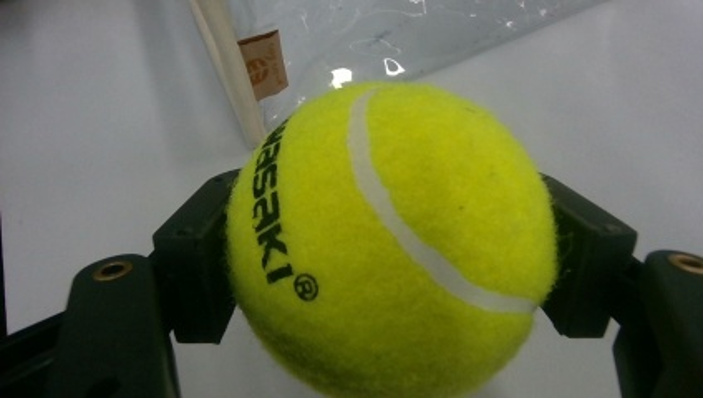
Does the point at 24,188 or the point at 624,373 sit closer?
the point at 624,373

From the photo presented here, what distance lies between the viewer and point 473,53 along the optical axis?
0.195 meters

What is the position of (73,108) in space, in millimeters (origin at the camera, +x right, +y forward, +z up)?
(-163, 211, 53)

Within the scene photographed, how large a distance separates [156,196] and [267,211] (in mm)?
144

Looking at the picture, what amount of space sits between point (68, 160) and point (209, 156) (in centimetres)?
8.2

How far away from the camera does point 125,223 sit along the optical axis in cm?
17.9

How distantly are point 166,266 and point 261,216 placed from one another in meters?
0.024

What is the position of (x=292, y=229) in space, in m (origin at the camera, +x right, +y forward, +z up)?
(-0.010, 0.063, -0.005)

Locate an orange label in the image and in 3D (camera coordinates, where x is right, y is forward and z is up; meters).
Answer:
[266,65], at (-0.035, 0.149, 0.055)

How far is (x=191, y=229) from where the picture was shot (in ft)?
0.241

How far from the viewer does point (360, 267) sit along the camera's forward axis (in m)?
0.058

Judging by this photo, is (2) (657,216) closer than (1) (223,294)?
No

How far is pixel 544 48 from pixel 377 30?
91 mm

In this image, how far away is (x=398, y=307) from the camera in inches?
2.28

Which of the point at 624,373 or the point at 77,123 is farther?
the point at 77,123

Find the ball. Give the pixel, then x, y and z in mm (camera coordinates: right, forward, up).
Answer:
(390,241), at (6, 59, -7)

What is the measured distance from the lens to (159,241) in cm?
7.1

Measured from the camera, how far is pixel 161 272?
2.89 inches

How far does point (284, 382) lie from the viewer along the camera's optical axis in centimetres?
14.4
